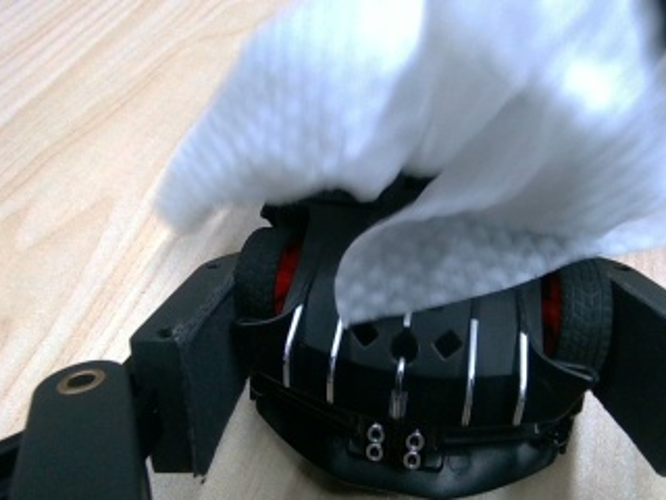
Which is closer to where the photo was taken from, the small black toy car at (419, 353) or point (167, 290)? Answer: the small black toy car at (419, 353)
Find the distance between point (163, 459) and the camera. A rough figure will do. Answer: approximately 7 cm
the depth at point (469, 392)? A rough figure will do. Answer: approximately 6 cm
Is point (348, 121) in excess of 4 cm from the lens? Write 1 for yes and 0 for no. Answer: 1
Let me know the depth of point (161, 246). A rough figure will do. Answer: approximately 13 cm
